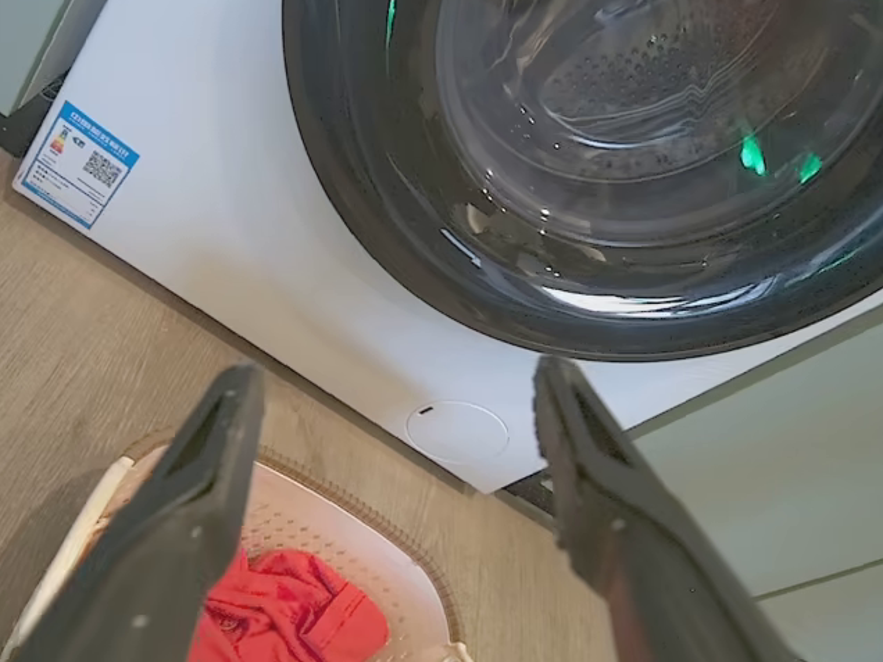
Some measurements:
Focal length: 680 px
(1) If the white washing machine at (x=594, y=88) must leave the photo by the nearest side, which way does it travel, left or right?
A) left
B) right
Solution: B)
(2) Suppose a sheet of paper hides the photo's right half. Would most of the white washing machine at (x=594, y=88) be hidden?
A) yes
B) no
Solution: A)
